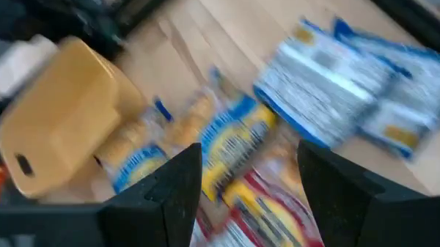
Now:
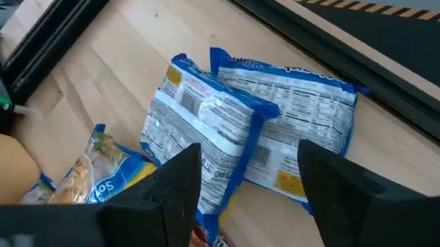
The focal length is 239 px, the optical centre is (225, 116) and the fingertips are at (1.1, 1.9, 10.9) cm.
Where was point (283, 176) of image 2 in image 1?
[390, 128]
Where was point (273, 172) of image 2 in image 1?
[383, 124]
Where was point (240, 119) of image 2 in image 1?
[381, 76]
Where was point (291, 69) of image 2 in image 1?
[411, 48]
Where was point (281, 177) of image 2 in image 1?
[387, 129]
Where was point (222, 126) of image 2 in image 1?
[361, 80]
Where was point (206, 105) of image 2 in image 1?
[344, 62]
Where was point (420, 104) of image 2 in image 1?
out of view
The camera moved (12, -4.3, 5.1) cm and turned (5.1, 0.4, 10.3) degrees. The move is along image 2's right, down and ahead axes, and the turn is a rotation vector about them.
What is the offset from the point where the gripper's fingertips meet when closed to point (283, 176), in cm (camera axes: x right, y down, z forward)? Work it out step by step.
Match in image 1: (390, 128)
Lens distortion: small
Corrected for the turn = (390, 128) rotated by (-5.1, -0.4, -10.3) degrees = (389, 120)
Disparity in x = 389 − 283 = 106 px
Pixels from centre = 389 − 225 = 164 px
Depth = (focal length × move right − pixels from centre × move ahead) ÷ disparity = (239 × 12 − 164 × 5.1) ÷ 106 = (2868 − 836.4) ÷ 106 = 2031.6 ÷ 106 = 19.2 cm
Right of the camera = (x − centre x) × depth ÷ focal length = (283 − 225) × 19.2 ÷ 239 = 4.7 cm
Down from the camera = (y − centre y) × depth ÷ focal length = (176 − 116) × 19.2 ÷ 239 = 4.8 cm
From the fingertips = (right, down, depth) − fingertips = (4.7, 4.8, 19.2) − (1.1, 1.9, 10.9) = (3.6, 2.9, 8.3) cm
Between the fingers? no
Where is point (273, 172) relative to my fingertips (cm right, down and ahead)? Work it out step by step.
Match in image 1: (383, 124)
Lens distortion: small
Corrected for the turn = (383, 124) rotated by (-5.1, -0.4, -10.3) degrees = (382, 117)
Disparity in x = 382 − 273 = 109 px
Pixels from centre = 382 − 225 = 157 px
Depth = (focal length × move right − pixels from centre × move ahead) ÷ disparity = (239 × 12 − 157 × 5.1) ÷ 109 = (2868 − 800.7) ÷ 109 = 2067.3 ÷ 109 = 19.0 cm
Right of the camera = (x − centre x) × depth ÷ focal length = (273 − 225) × 19.0 ÷ 239 = 3.8 cm
Down from the camera = (y − centre y) × depth ÷ focal length = (172 − 116) × 19.0 ÷ 239 = 4.5 cm
From the fingertips = (right, down, depth) − fingertips = (3.8, 4.5, 19.0) − (1.1, 1.9, 10.9) = (2.7, 2.6, 8.1) cm
Between the fingers? no
